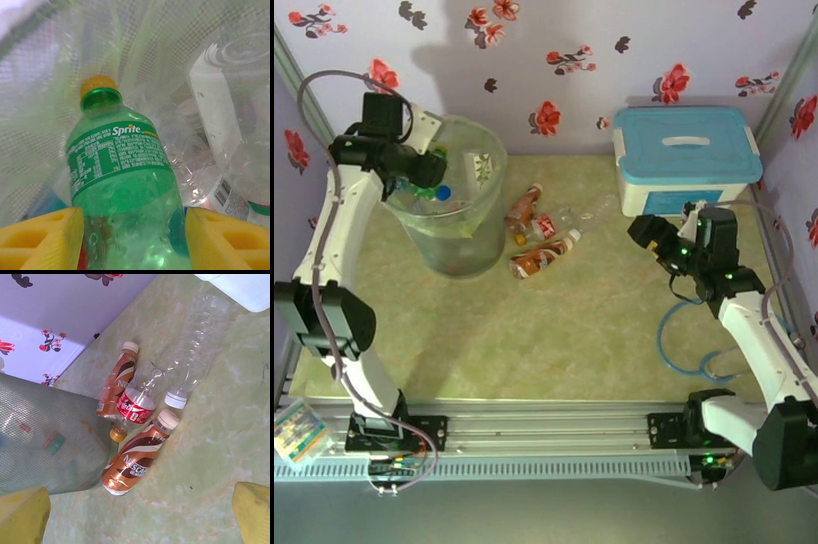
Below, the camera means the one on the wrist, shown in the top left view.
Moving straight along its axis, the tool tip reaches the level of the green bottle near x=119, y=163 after 0.019 m.
